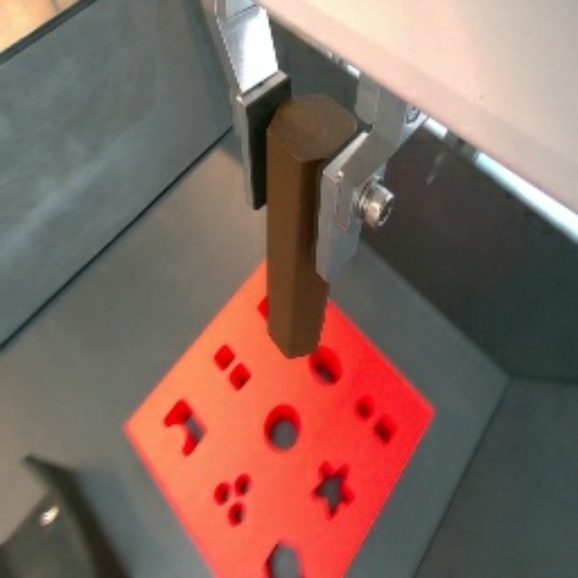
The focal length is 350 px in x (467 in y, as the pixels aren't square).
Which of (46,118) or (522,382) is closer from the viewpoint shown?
(522,382)

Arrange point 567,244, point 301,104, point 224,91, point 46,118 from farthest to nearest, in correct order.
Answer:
1. point 224,91
2. point 46,118
3. point 567,244
4. point 301,104

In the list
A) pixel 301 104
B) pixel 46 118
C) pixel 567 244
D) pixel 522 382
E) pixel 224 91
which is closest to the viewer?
pixel 301 104

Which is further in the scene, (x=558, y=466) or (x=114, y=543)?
(x=114, y=543)

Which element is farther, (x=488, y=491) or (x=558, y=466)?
(x=488, y=491)

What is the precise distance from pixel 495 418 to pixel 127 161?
54.6 centimetres

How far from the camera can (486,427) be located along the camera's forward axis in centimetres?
40.5

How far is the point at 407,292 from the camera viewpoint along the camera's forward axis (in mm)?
470

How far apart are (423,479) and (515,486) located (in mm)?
87

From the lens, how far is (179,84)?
1.777 feet

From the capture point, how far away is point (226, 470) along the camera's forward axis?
0.348 m

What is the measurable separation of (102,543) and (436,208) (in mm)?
450

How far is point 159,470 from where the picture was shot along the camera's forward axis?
350mm

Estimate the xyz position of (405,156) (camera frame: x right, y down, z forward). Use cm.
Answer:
(14.3, -11.5, 40.8)

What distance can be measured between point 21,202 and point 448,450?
1.885 feet

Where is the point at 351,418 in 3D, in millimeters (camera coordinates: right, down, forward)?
(71, 101, 364)

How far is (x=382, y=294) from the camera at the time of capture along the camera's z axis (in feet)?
1.540

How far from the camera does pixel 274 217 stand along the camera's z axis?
145mm

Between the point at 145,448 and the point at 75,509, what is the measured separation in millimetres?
82

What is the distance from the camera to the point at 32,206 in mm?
459

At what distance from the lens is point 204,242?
0.507m

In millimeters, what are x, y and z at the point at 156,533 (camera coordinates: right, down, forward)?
(-135, 197, 375)
